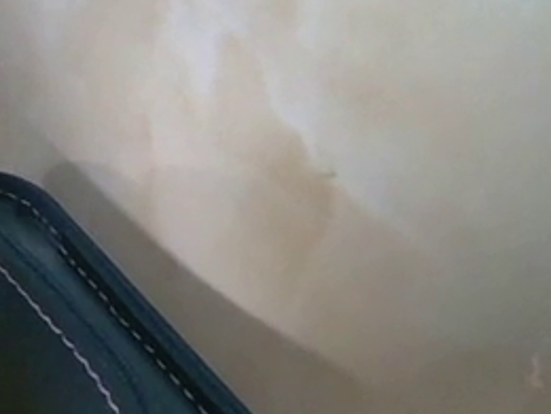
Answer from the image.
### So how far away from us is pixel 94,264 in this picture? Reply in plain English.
Measured from the camera, pixel 94,264 is 0.112 m away.

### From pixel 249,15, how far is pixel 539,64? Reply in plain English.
The direct distance between pixel 249,15 and pixel 539,64 works out to 0.033 m.

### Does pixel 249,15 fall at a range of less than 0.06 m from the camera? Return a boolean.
False

